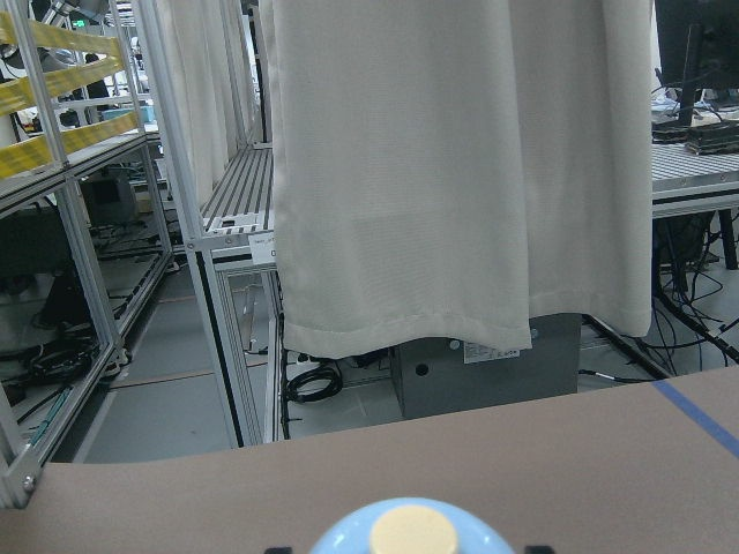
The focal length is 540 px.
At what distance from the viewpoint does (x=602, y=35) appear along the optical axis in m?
0.80

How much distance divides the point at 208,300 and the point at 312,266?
0.19 m

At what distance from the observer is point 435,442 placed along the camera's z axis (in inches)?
12.14

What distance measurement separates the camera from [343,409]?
1.58 m

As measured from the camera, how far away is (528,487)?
0.27 meters

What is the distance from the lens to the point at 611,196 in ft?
2.88

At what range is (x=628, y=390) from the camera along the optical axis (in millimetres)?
336

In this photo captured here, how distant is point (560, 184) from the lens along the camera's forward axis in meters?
0.91

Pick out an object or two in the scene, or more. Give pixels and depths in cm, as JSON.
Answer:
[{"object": "bell", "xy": [404, 532], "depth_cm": 14.7}]

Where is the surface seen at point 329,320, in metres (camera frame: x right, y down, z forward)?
(-0.068, 0.070, 0.910)

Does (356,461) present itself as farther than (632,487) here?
Yes

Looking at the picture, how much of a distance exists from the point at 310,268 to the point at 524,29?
501 millimetres

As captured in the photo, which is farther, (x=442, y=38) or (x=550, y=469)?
(x=442, y=38)

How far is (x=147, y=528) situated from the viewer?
26.7 centimetres

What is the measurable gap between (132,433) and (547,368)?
1.35m

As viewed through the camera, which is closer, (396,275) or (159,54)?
(159,54)

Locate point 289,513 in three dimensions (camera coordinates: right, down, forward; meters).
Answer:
(-0.040, 0.118, 0.269)

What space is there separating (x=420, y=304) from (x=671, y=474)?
2.271 ft
